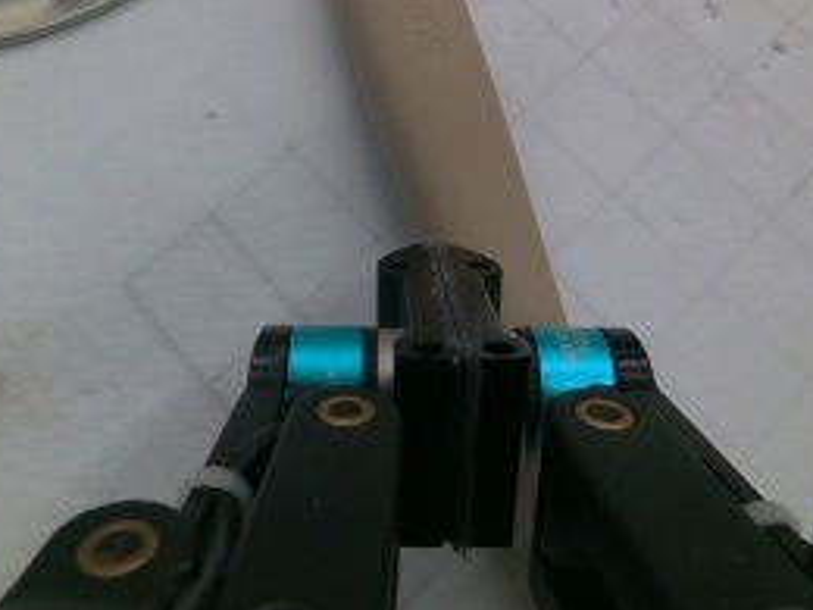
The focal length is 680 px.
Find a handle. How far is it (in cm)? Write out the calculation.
Pixel: (414, 45)
Edge pixels: (378, 132), (494, 93)
Size in pixels = sqrt((494 - 378)**2 + (132 - 93)**2) = 122 px
Actual size ~ 1.8 cm
Distance = focal length * actual size / size in pixels = 680 * 1.8 / 122 = 10.0 cm
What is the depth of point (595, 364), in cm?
7.9
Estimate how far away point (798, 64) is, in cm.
13.9
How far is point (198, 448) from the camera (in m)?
0.112
